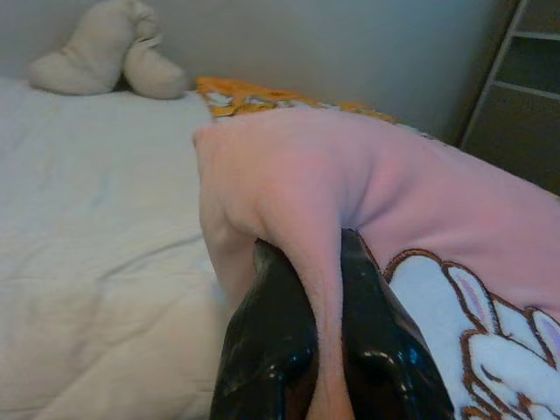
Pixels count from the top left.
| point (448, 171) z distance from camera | 6in |
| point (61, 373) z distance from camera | 14in |
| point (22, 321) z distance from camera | 15in |
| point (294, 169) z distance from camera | 4in |
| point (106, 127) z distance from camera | 36in |
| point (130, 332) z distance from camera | 16in |
